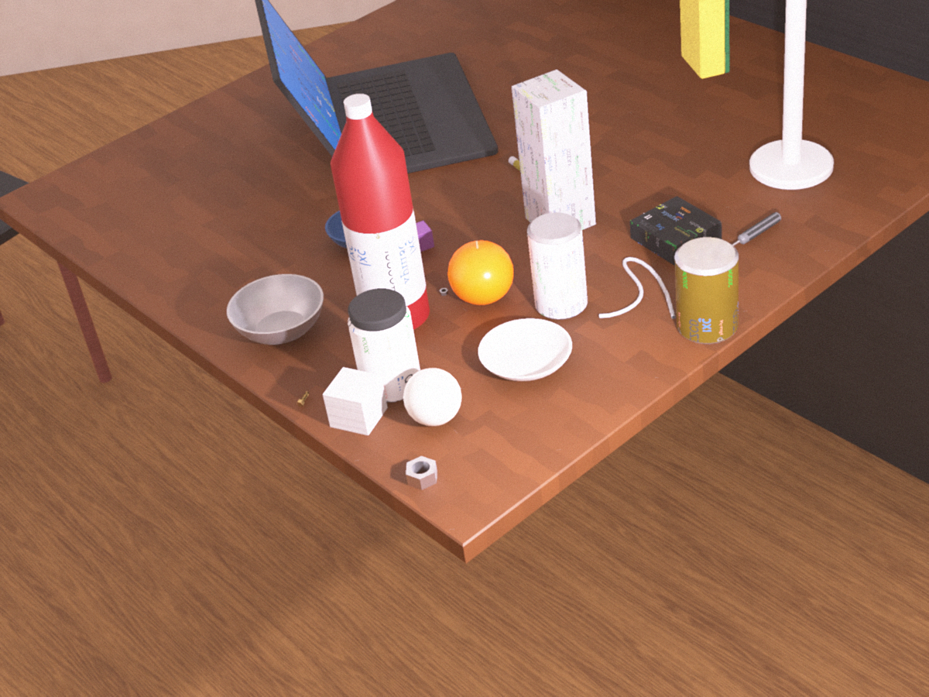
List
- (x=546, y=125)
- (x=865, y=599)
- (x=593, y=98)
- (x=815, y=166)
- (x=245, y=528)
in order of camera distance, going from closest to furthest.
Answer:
(x=546, y=125) < (x=815, y=166) < (x=593, y=98) < (x=865, y=599) < (x=245, y=528)

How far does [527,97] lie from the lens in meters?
1.845

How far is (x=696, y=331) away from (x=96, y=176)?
1.001 meters

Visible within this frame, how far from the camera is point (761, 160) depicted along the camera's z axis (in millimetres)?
2021

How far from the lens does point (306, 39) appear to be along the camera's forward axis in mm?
4259

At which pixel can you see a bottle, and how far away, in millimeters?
(378, 209), 1716 millimeters

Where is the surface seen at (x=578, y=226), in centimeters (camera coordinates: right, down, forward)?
(13.8, -14.7, 175.9)

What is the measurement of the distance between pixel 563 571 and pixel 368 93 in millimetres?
889

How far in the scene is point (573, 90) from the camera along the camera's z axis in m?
1.845

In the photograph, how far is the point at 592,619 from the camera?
2.451 meters

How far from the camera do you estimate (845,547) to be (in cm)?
251.0

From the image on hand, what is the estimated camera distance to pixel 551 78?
1876 mm

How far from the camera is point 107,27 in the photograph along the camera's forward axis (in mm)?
4245

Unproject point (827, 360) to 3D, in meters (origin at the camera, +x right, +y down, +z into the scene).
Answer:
(0.659, 0.022, 2.639)

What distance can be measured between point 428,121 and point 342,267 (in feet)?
1.186

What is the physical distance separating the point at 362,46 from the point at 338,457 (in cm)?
101.1

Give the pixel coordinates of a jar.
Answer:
(384, 338)

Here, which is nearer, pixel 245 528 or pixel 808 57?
pixel 808 57

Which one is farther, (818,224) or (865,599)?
(865,599)
